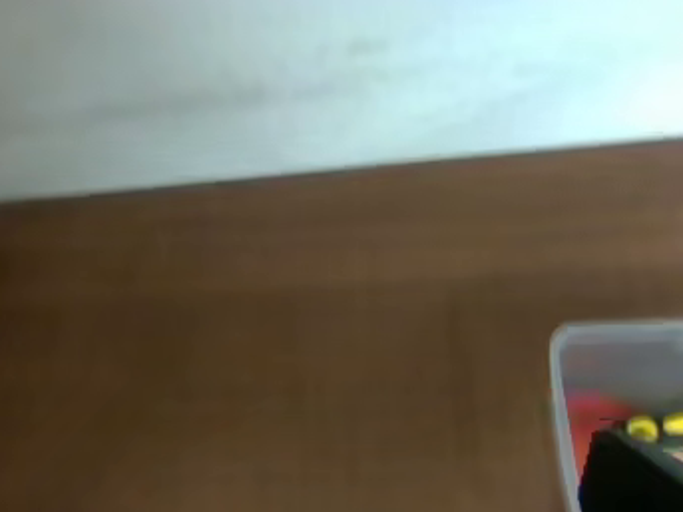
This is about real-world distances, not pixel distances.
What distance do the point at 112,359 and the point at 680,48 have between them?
24.41 inches

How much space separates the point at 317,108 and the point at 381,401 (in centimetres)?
29.8

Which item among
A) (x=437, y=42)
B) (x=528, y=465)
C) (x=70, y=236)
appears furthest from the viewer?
(x=70, y=236)

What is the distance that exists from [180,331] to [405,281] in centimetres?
23.6

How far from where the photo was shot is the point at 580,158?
0.710m

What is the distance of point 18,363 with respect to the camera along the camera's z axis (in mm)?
664

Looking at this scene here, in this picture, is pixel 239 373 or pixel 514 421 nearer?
pixel 514 421

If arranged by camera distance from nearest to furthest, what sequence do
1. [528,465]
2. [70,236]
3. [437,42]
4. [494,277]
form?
[528,465], [437,42], [494,277], [70,236]

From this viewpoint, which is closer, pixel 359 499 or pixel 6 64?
pixel 359 499

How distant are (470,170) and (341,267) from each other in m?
0.182

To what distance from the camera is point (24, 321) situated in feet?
2.266

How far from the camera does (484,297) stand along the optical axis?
63.9 cm

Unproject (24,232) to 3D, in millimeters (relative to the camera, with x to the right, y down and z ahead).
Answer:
(-388, -29, 759)

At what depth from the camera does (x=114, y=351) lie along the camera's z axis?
65.7cm

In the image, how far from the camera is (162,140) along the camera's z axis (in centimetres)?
69.9

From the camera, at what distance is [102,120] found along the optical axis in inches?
26.50

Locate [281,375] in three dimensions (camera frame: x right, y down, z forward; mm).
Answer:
(-59, 114, 622)

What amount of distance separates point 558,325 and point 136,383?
1.342 feet

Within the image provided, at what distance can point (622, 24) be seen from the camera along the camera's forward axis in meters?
0.585

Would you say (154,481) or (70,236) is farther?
(70,236)

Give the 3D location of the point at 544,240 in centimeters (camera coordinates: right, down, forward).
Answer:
(20.0, -1.6, 66.4)

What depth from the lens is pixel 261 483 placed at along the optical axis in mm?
571

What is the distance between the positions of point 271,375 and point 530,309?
0.252 metres
